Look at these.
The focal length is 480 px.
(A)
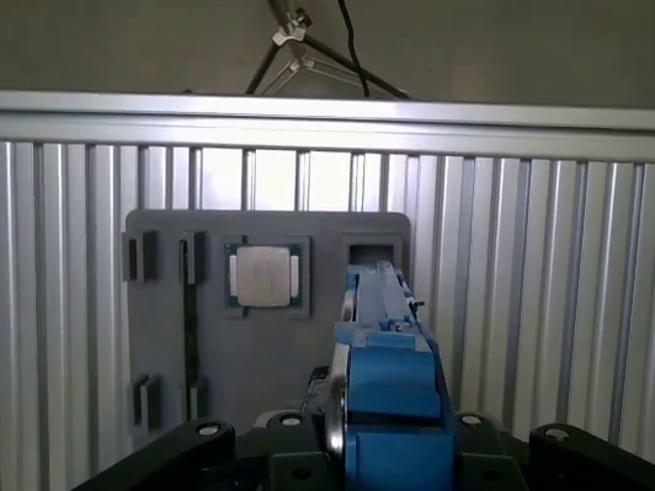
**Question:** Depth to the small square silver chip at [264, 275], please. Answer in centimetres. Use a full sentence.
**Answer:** The small square silver chip at [264, 275] sits 33.6 cm from the camera.

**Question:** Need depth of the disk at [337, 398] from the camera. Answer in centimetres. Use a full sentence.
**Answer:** The distance from the camera to the disk at [337, 398] is 10.8 cm.

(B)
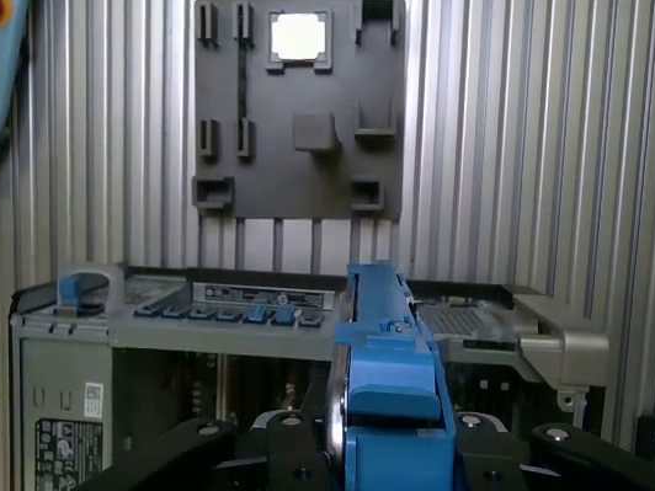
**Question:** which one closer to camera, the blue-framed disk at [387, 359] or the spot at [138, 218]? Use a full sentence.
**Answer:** Of the blue-framed disk at [387, 359] and the spot at [138, 218], the camera is closer to the blue-framed disk at [387, 359].

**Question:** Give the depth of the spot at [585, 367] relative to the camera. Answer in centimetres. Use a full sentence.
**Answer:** The distance from the camera to the spot at [585, 367] is 31.9 cm.

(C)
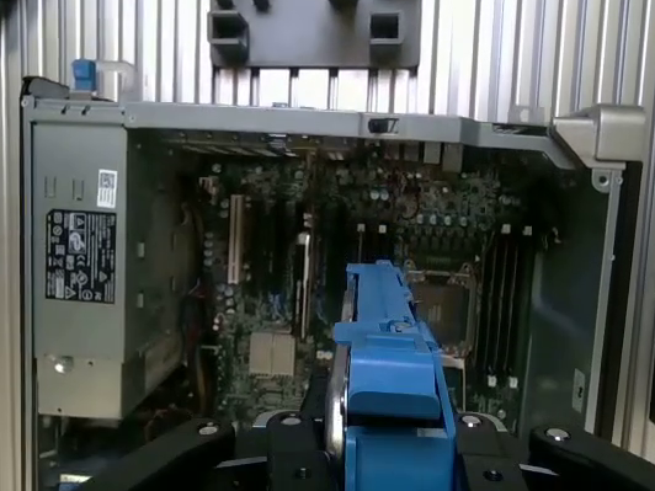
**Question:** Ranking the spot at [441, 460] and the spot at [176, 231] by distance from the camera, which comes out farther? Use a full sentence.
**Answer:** Between the spot at [441, 460] and the spot at [176, 231], the more distant from the lens is the spot at [176, 231].

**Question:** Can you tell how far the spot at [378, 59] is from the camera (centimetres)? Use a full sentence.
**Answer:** In camera coordinates, the spot at [378, 59] has a depth of 46.6 cm.

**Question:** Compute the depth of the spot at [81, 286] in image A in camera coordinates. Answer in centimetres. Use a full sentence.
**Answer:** The distance from the camera to the spot at [81, 286] in image A is 36.7 cm.

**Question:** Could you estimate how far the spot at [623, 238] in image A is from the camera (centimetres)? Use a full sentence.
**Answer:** The estimated depth of the spot at [623, 238] in image A from the camera is 33.9 cm.

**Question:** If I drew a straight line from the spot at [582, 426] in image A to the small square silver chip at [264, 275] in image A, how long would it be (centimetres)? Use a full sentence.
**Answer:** The estimated distance from the small square silver chip at [264, 275] in image A to the spot at [582, 426] in image A is 26.1 cm.

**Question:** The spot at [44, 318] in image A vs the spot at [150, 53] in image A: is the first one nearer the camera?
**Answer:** yes

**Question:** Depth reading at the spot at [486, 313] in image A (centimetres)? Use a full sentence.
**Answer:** The spot at [486, 313] in image A is at a depth of 35.2 cm.

